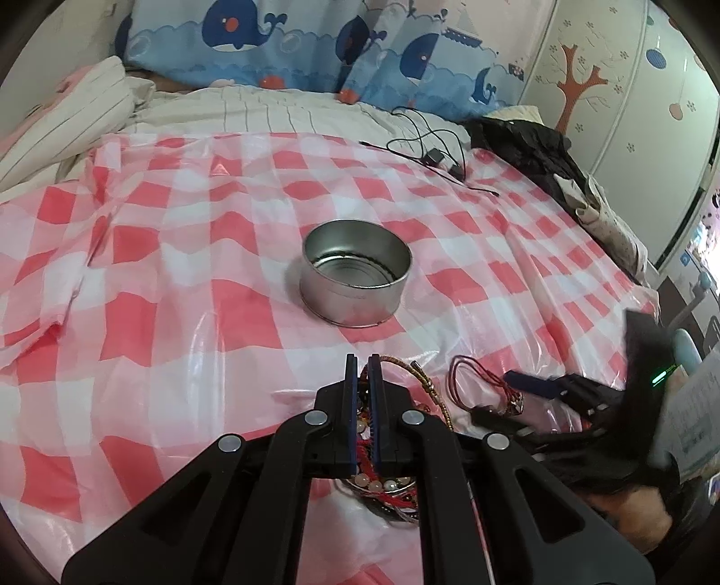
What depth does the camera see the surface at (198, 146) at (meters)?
Maybe 0.370 m.
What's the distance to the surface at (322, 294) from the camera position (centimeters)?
Roughly 22.0 cm.
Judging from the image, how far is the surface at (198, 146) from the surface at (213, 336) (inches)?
About 15.5 in apart.
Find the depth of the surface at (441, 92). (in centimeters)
That's 83.6 cm.
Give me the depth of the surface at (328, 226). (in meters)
Around 0.265 m.
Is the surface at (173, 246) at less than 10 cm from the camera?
No
